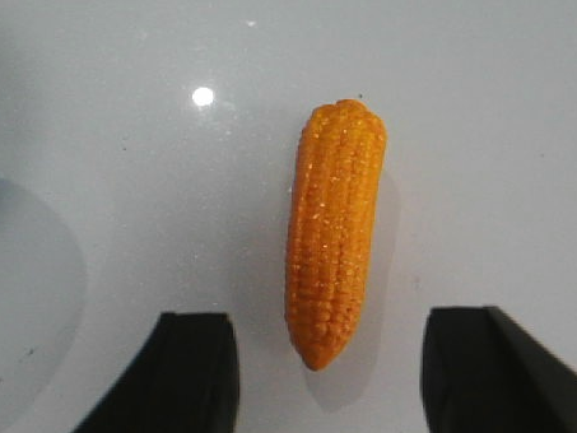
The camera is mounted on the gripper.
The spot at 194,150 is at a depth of 0.362 m.
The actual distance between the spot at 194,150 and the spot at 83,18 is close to 0.120 m.
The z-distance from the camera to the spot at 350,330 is 0.299 m.
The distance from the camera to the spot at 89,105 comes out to 0.375 m.
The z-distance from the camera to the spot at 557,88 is 0.365 m.
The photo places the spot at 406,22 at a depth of 0.387 m.
